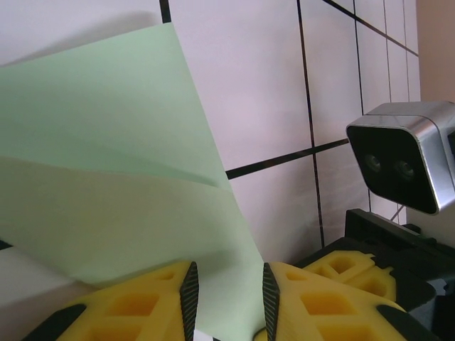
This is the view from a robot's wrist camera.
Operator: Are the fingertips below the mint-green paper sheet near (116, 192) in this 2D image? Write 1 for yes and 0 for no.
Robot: 1.
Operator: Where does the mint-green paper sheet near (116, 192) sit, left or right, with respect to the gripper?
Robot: Left.
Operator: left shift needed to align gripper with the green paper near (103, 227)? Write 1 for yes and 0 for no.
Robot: 1
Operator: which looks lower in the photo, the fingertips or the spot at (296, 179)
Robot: The fingertips.
